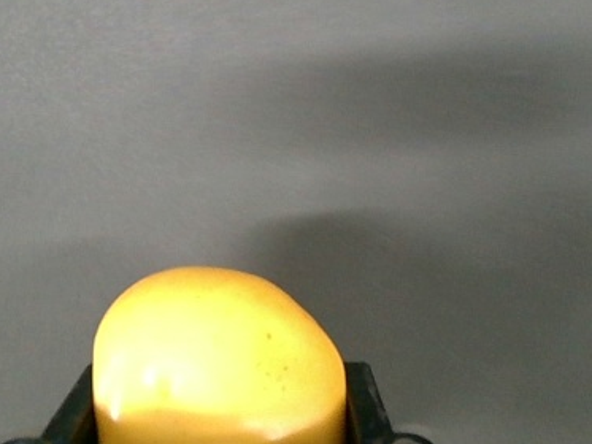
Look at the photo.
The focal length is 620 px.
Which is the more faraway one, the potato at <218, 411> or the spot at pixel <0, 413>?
the spot at pixel <0, 413>
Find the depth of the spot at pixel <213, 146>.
~20.2 cm
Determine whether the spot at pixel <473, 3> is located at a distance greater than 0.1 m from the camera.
yes
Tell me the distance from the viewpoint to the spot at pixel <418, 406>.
~23.0 cm
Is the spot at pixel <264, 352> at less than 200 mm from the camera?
yes
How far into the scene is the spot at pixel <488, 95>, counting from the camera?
~19.4 cm
